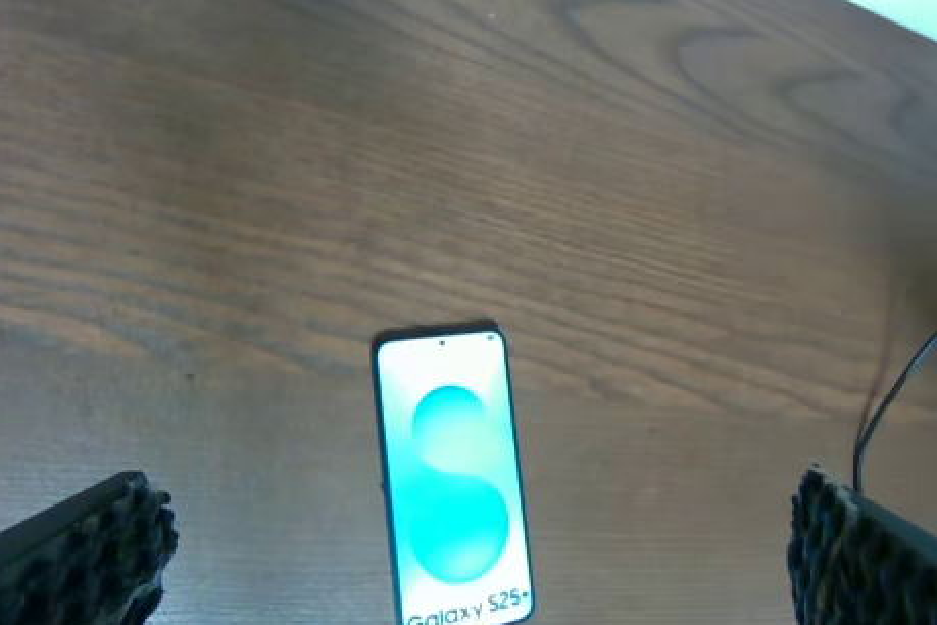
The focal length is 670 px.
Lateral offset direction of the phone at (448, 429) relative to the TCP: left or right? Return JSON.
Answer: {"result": "left"}
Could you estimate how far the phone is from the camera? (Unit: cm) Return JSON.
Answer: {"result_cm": 35.1}
